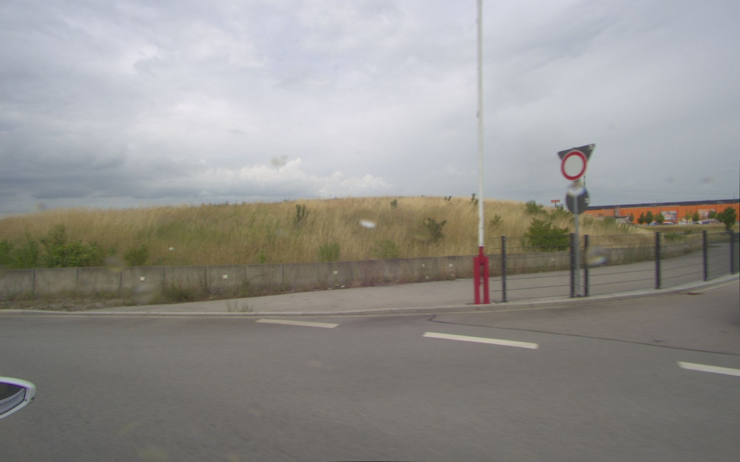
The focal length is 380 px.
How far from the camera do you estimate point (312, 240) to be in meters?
14.8

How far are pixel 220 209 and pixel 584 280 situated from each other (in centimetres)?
1669

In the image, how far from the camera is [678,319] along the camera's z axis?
6.24m

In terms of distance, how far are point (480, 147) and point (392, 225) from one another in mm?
11798

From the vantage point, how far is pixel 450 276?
1213cm

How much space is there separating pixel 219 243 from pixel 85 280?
4.88m

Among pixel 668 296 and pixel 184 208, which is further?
pixel 184 208

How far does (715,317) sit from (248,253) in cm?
1255

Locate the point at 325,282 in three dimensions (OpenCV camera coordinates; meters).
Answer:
(-1.26, 1.22, 10.69)

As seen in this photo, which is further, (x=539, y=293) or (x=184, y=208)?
(x=184, y=208)

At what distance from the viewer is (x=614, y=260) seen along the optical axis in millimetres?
17024

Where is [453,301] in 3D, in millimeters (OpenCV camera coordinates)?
(1791, 1311, 8115)

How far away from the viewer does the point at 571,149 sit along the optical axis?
8.16m

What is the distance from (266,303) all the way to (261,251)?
17.8 ft

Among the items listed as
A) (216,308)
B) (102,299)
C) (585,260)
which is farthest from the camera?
(585,260)

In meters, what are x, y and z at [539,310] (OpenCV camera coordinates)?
(3.14, 1.29, 7.05)

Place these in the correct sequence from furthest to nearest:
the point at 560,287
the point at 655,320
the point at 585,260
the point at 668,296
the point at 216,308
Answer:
the point at 585,260, the point at 560,287, the point at 668,296, the point at 216,308, the point at 655,320

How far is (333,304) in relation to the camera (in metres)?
7.94

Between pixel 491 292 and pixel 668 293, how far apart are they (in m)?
3.80

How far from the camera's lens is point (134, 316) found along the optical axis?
23.5 ft

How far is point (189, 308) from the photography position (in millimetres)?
7714

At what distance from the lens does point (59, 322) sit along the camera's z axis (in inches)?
268

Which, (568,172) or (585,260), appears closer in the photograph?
(568,172)
